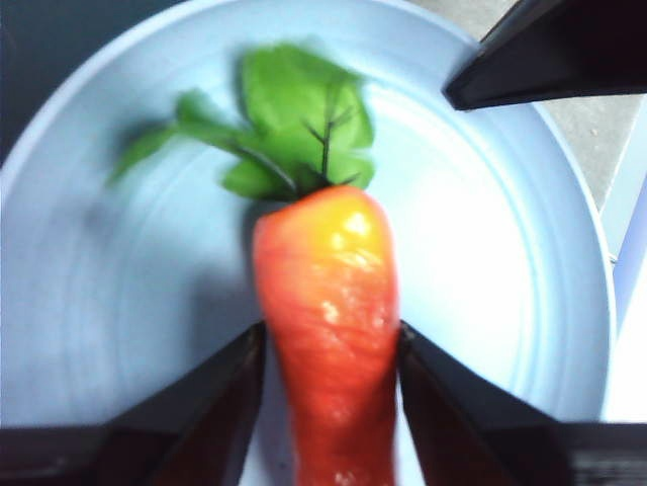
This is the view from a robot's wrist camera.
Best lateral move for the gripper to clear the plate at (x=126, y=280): right.
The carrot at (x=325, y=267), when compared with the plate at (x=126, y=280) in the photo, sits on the right.
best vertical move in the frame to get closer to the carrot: up
